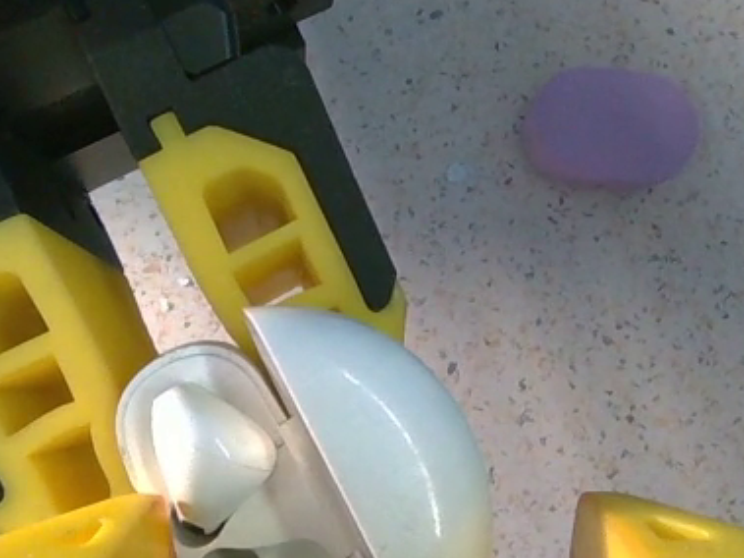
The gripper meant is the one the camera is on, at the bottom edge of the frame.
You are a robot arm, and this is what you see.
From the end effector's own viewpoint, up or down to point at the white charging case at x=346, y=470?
up

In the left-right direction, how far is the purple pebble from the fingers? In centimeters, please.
8.8 to the right

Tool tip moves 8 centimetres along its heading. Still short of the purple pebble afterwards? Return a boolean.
true

